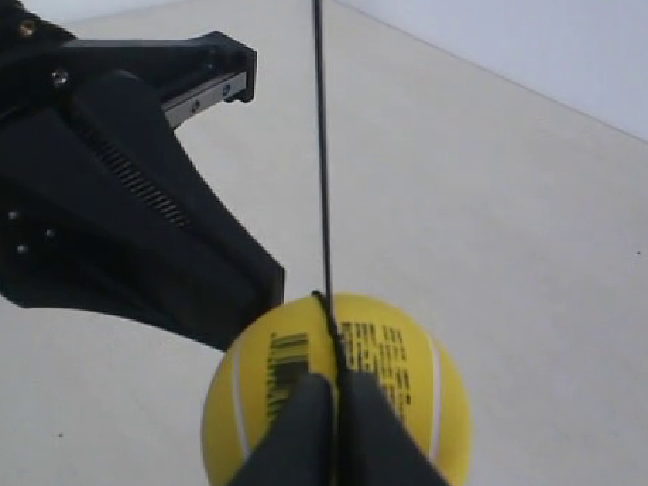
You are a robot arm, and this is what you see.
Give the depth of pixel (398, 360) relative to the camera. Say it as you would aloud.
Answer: twelve centimetres
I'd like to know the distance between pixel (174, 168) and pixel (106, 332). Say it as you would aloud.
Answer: twenty-seven centimetres
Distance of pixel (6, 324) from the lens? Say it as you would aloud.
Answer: forty-two centimetres
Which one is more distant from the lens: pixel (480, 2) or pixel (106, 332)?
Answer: pixel (480, 2)
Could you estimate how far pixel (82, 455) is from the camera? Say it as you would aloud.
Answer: thirty-four centimetres
